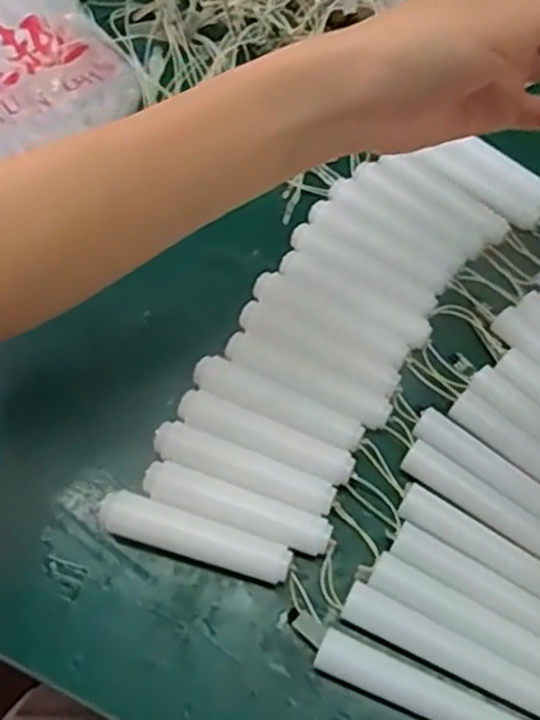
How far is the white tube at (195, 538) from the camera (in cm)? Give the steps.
Endpoints: (99, 506), (289, 567)
True size: about 9.1 cm
Size in pixels = sqrt((289 - 99)^2 + (567 - 506)^2) = 200 px
Focal length: about 740 px
Depth = focal length * true size / size in pixels = 740 * 9.1 / 200 = 33.7 cm
